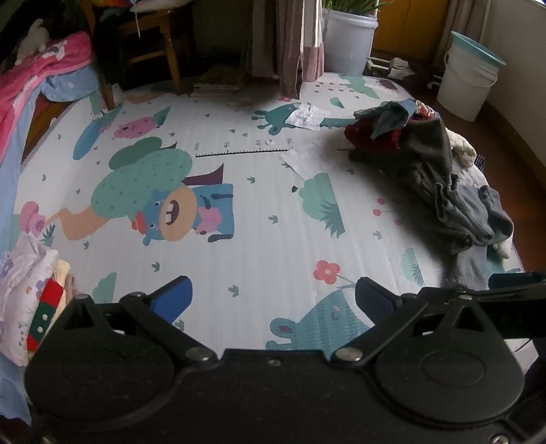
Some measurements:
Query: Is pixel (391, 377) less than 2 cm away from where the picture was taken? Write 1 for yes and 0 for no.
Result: 0
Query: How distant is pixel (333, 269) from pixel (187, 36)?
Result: 1368 mm
